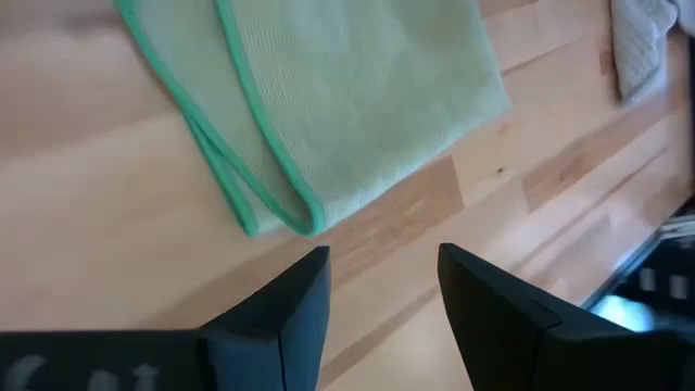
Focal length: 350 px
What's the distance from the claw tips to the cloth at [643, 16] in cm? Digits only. 42.9
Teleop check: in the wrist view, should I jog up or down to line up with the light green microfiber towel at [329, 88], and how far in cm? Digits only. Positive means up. +4.6
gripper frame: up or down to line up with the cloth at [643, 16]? up
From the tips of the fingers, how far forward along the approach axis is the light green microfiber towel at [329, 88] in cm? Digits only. 12.6
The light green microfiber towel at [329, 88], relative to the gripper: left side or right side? left
